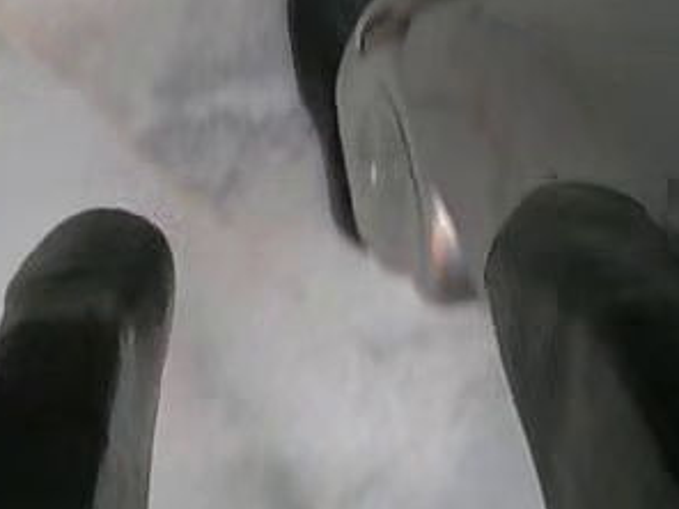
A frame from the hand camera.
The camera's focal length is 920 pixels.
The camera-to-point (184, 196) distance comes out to 592 mm.
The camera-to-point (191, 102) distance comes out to 577 mm.
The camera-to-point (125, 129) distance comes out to 577 mm.
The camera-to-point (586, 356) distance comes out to 78 mm.
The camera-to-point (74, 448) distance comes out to 62 mm.
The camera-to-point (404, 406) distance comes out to 647 mm.
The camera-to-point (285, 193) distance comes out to 599 mm.
